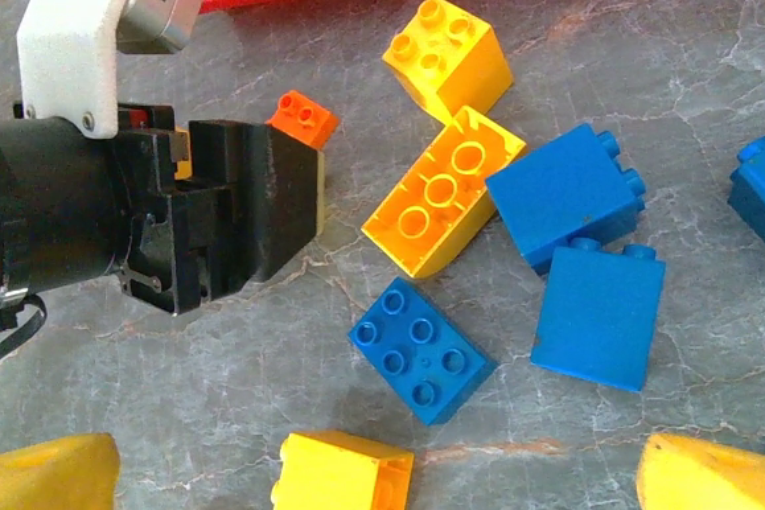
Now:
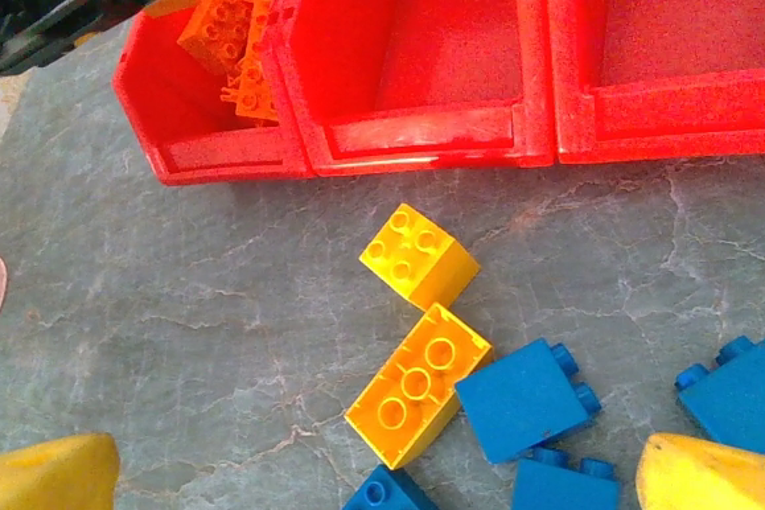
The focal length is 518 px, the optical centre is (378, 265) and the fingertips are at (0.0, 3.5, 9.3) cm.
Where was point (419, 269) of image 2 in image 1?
[450, 59]
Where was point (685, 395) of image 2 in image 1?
[748, 165]
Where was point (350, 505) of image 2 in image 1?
[366, 317]
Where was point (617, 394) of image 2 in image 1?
[661, 198]
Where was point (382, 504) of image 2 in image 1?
[401, 311]
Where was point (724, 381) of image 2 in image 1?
out of view
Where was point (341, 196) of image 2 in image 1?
[360, 22]
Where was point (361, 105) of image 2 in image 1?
out of view
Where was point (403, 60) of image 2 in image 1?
out of view
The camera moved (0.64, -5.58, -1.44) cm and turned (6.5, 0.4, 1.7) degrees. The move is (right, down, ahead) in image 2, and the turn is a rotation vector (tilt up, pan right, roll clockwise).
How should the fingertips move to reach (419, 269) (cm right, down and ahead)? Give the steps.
Same point in image 1: (450, 59)
Lens distortion: small
With the camera's turn undone = (450, 59) rotated by (-6.5, -0.4, -1.7) degrees = (439, 123)
Parallax in y = 123 - 269 = -146 px
Pixels from centre = 123 - 265 = -142 px
Depth = (focal length · move down - pixels from centre · move ahead) / parallax = (518 · (-5.58) - (-142) · (-1.44)) / (-146) = (-2890.44 - 204.48) / (-146) = -3094.92 / (-146) = 21.2 cm
Right of the camera = (x - centre x) · depth / focal length = (419 - 378) · 21.2 / 518 = 1.7 cm
Down from the camera = (y - centre y) · depth / focal length = (269 - 265) · 21.2 / 518 = 0.2 cm
Offset = (right, down, depth) - fingertips = (1.7, 0.2, 21.2) - (0.0, 3.5, 9.3) = (1.7, -3.3, 11.9) cm
Between the fingers? no
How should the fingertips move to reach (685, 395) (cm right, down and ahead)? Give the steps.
Same point in image 1: (748, 165)
Lens distortion: small
With the camera's turn undone = (748, 165) rotated by (-6.5, -0.4, -1.7) degrees = (734, 215)
Parallax in y = 215 - 395 = -180 px
Pixels from centre = 215 - 265 = -50 px
Depth = (focal length · move down - pixels from centre · move ahead) / parallax = (518 · (-5.58) - (-50) · (-1.44)) / (-180) = (-2890.44 - 72) / (-180) = -2962.44 / (-180) = 16.5 cm
Right of the camera = (x - centre x) · depth / focal length = (685 - 378) · 16.5 / 518 = 9.8 cm
Down from the camera = (y - centre y) · depth / focal length = (395 - 265) · 16.5 / 518 = 4.1 cm
Offset = (right, down, depth) - fingertips = (9.8, 4.1, 16.5) - (0.0, 3.5, 9.3) = (9.8, 0.6, 7.2) cm
Between the fingers? no
